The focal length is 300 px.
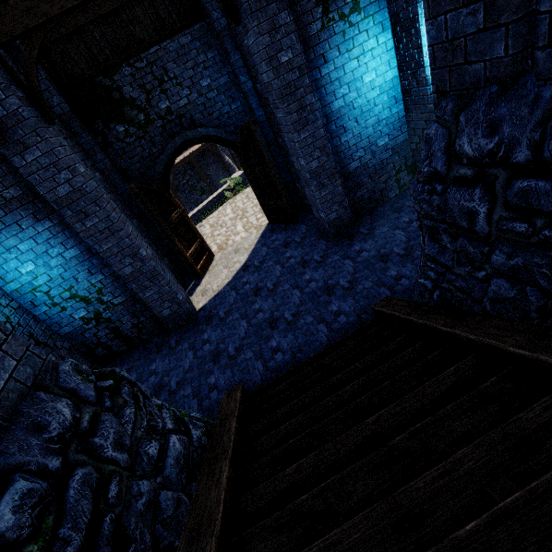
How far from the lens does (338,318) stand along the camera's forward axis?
607 centimetres

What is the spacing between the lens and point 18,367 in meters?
2.49

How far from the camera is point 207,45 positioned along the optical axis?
8.33 metres

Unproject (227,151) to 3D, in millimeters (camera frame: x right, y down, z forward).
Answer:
(-6353, -16368, 39301)

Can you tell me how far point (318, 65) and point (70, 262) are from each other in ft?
23.7

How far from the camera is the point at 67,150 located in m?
6.20

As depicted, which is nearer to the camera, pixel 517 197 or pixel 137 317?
pixel 517 197

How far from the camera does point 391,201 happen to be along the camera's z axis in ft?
28.6

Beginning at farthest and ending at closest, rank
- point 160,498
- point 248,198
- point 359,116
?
point 248,198 → point 359,116 → point 160,498

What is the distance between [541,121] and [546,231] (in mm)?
758

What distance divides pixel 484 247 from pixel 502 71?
4.48 ft

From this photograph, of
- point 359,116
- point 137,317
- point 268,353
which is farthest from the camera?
point 137,317

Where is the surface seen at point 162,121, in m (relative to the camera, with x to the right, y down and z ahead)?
(-3.32, -4.55, 8.80)

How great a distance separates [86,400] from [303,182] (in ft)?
22.9

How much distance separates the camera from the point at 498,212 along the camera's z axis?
7.94 feet

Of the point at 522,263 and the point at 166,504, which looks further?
the point at 166,504

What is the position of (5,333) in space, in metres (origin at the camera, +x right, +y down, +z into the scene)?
(-2.32, 0.50, 2.55)

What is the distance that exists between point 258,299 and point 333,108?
5.05 metres

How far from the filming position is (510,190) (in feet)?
7.35

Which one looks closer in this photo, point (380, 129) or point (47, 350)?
point (47, 350)

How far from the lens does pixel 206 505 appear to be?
8.27ft

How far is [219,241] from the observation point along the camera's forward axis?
1206 centimetres

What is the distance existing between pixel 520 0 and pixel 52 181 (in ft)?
23.7
